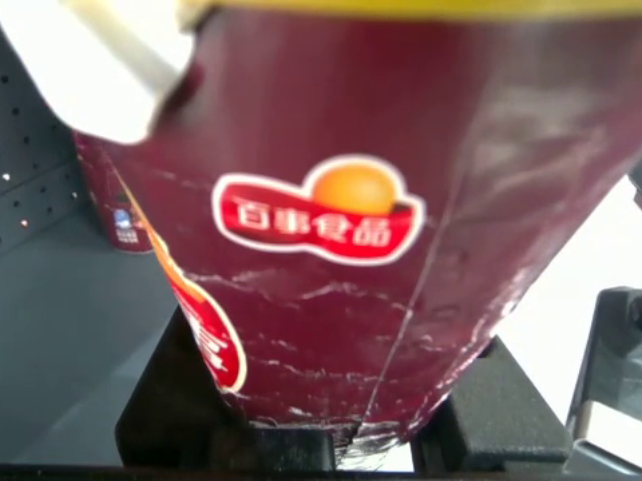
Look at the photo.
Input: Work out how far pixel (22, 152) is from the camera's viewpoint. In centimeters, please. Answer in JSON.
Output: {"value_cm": 32.2}
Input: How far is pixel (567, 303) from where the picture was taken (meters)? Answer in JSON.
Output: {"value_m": 0.556}
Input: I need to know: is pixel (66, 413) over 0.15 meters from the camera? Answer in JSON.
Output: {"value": true}
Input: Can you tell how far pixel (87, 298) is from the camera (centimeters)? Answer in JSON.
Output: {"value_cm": 32.5}
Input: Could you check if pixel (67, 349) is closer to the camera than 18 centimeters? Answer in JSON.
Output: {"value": false}
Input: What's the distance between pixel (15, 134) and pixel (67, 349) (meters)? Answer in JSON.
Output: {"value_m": 0.168}
